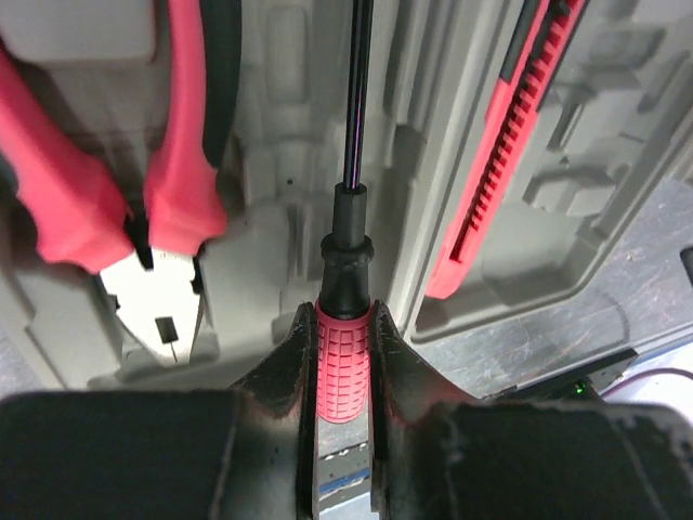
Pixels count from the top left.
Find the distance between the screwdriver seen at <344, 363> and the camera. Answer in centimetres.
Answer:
About 14 cm.
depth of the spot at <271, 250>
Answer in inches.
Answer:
About 5 in.
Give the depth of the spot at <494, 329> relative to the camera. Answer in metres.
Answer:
About 0.29 m.
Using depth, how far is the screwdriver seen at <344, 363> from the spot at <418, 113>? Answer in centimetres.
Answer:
About 8 cm.
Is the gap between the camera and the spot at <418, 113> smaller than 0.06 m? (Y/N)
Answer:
N.
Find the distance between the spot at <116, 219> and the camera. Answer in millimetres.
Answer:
About 102 mm.
